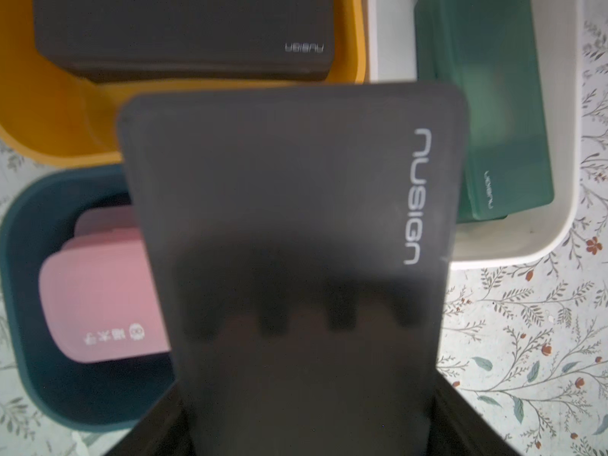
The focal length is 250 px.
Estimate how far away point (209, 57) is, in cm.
16.8
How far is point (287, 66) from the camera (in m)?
0.17
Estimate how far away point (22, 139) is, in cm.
16.5
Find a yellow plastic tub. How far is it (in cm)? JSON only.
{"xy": [52, 113], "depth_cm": 18.8}
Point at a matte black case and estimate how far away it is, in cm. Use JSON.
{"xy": [110, 40], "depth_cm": 16.2}
